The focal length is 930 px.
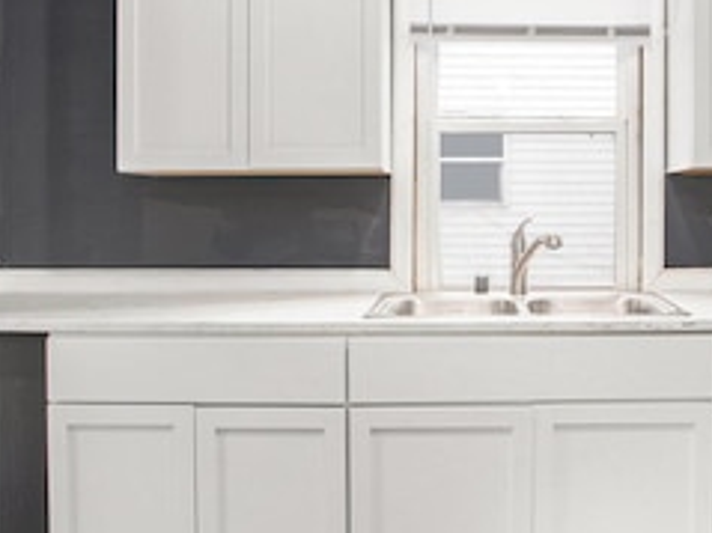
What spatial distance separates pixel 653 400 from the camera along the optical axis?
2349 mm

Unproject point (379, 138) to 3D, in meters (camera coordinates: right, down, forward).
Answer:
(0.08, -0.38, 2.75)

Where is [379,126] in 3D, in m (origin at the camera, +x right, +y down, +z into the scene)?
(0.08, -0.42, 2.74)

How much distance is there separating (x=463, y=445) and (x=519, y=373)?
0.77 feet

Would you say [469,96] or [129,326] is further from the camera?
[469,96]

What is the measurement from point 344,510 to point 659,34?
5.81 feet

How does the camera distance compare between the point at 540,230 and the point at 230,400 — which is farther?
the point at 540,230

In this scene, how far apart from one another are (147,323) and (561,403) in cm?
108

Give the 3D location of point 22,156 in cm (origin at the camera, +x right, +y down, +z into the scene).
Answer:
(-108, -37, 320)

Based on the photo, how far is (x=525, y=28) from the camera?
2964 mm

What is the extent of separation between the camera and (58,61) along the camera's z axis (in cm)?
316

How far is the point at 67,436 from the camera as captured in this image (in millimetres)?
2525

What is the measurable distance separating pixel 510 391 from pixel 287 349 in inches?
23.0

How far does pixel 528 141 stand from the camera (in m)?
3.02

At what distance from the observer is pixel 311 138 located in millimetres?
2767

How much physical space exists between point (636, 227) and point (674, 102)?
0.44 meters

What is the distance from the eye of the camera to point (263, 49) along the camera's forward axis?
275cm

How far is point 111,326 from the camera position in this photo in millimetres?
2460

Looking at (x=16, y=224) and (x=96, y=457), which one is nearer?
(x=96, y=457)

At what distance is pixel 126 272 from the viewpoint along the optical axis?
3155 millimetres

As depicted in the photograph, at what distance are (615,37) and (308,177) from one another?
3.61ft
